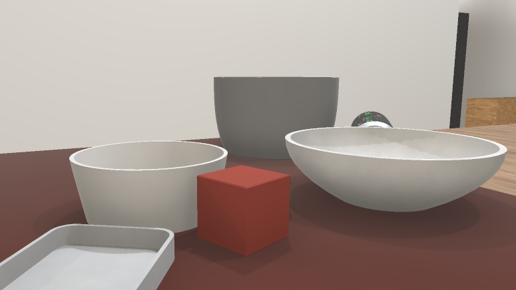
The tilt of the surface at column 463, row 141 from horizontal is 81°.
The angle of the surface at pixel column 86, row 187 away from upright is 12°.
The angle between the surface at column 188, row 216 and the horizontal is 78°.
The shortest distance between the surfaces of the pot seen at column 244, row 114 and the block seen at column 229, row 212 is 20.8cm.
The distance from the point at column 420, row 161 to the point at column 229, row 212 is 12.6cm.
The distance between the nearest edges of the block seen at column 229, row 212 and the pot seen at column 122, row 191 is 0.6cm.
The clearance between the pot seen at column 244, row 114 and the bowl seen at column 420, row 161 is 7.0cm.
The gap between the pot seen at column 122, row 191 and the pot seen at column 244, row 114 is 15.2cm.
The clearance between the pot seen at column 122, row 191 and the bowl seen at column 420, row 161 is 5.2cm.
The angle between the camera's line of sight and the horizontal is 10°.
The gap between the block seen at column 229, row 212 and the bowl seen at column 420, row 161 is 4.5cm.
